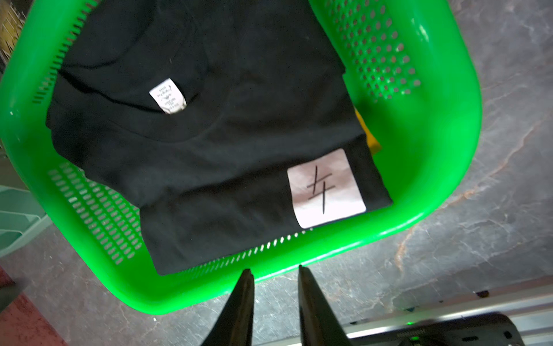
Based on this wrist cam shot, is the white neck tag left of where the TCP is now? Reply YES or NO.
YES.
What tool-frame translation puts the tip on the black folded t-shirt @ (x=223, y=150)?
2.0 inches to the left, then 0.7 inches up, then 4.6 inches forward.
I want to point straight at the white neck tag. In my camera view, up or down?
Up.
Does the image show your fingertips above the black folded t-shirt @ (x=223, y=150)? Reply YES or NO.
NO.
